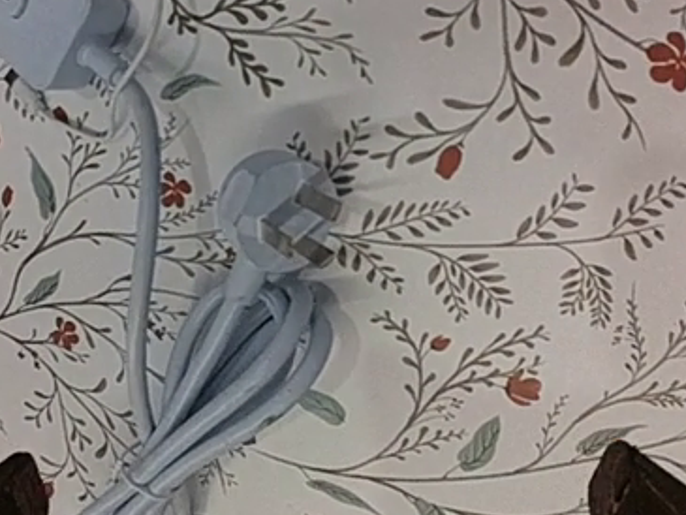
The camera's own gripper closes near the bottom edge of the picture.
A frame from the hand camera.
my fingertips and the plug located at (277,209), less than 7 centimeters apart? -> No
